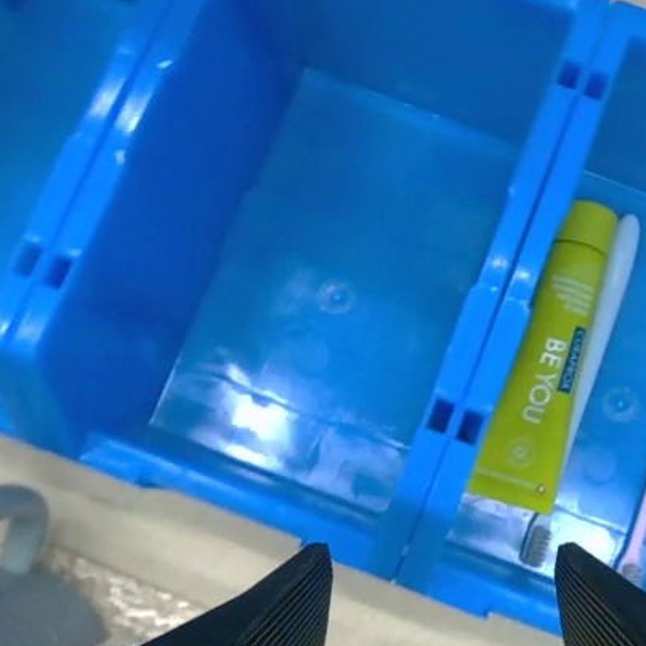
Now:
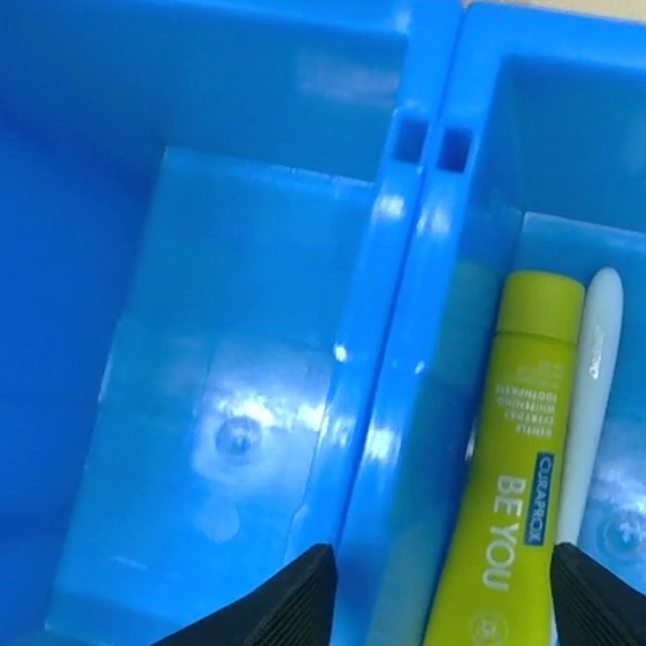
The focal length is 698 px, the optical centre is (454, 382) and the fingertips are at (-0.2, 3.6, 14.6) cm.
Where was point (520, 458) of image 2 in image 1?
[564, 328]
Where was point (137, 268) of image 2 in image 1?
[268, 156]
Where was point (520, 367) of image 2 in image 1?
[573, 264]
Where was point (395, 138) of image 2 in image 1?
[558, 73]
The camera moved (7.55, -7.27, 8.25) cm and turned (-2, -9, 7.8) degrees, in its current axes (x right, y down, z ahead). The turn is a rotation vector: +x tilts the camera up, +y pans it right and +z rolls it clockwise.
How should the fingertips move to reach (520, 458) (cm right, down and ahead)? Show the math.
In image 1: (564, 328)
Lens distortion: small
Corrected for the turn = (564, 328) rotated by (2, 9, -7.8) degrees = (670, 278)
Parallax in y = 278 - 458 = -180 px
Pixels from centre = 278 - 382 = -104 px
Depth = (focal length * move down - pixels from centre * move ahead) / parallax = (698 * (-7.27) - (-104) * 8.25) / (-180) = (-5074.46 - (-858)) / (-180) = -4216.46 / (-180) = 23.4 cm
Right of the camera = (x - centre x) * depth / focal length = (520 - 454) * 23.4 / 698 = 2.2 cm
Down from the camera = (y - centre y) * depth / focal length = (458 - 382) * 23.4 / 698 = 2.5 cm
From the fingertips = (right, down, depth) - fingertips = (2.2, 2.5, 23.4) - (-0.2, 3.6, 14.6) = (2.4, -1.1, 8.8) cm
Between the fingers? no
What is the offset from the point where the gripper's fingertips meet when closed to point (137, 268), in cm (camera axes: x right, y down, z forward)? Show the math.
In image 1: (268, 156)
Lens distortion: small
Corrected for the turn = (268, 156) rotated by (2, 9, -7.8) degrees = (350, 156)
Parallax in x = 350 - 137 = 213 px
Pixels from centre = 350 - 454 = -104 px
Depth = (focal length * move right - pixels from centre * move ahead) / parallax = (698 * 7.55 - (-104) * 8.25) / 213 = (5269.9 - (-858)) / 213 = 6127.9 / 213 = 28.8 cm
Right of the camera = (x - centre x) * depth / focal length = (137 - 454) * 28.8 / 698 = -13.1 cm
Down from the camera = (y - centre y) * depth / focal length = (268 - 382) * 28.8 / 698 = -4.7 cm
From the fingertips = (right, down, depth) - fingertips = (-13.1, -4.7, 28.8) - (-0.2, 3.6, 14.6) = (-12.9, -8.3, 14.2) cm
Between the fingers? no
